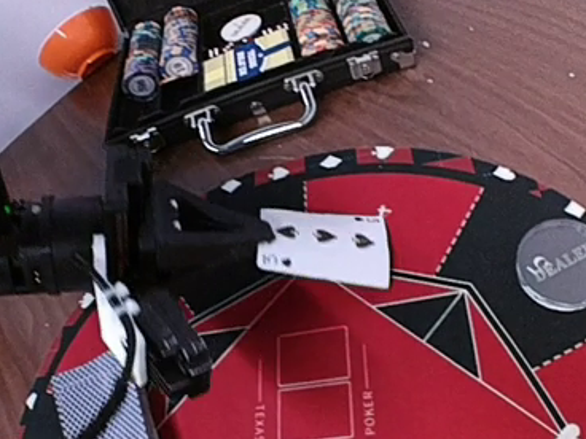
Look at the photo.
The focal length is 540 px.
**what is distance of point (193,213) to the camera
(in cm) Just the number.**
32.8

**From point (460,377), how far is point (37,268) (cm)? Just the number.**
24.7

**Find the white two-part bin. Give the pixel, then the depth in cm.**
not in view

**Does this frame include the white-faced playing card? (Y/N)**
Y

